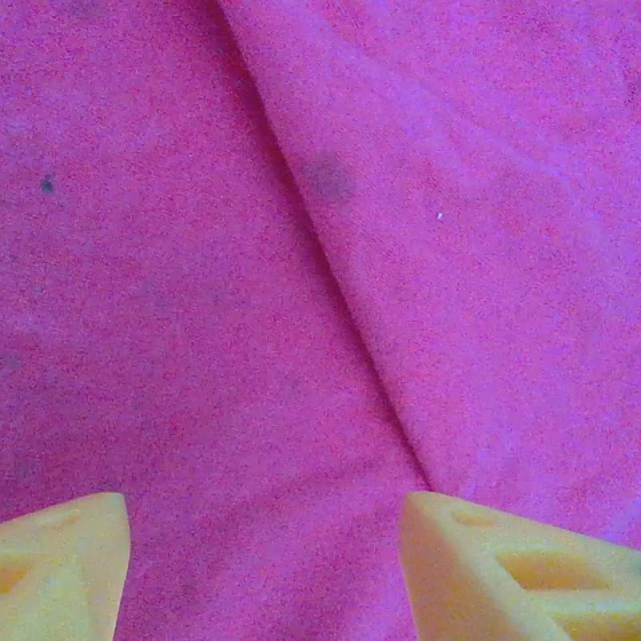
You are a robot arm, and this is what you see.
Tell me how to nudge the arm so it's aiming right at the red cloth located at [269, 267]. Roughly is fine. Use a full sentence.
The planar move that aligns the end effector with the red cloth is 2 millimetres right and 30 millimetres up.

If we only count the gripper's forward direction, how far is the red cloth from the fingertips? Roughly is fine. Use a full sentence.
The forward offset of the red cloth from the gripper's fingertips along the tool axis is 47 millimetres.

